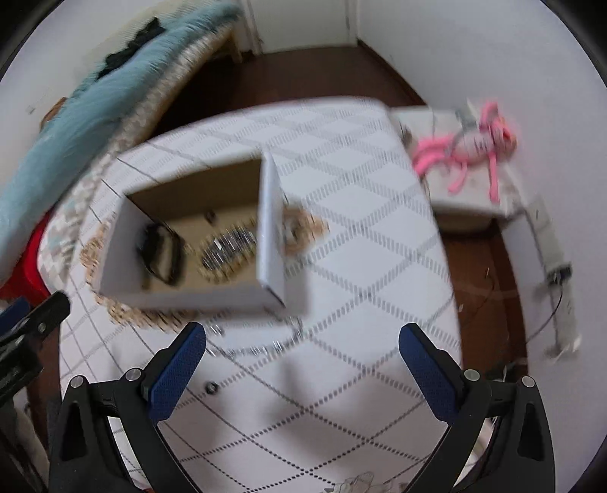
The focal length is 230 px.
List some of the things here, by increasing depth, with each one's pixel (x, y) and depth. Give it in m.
1. silver chain bracelet: [296, 323], 0.201 m
2. black wristband: [149, 249], 0.227 m
3. white cardboard box: [197, 205], 0.238 m

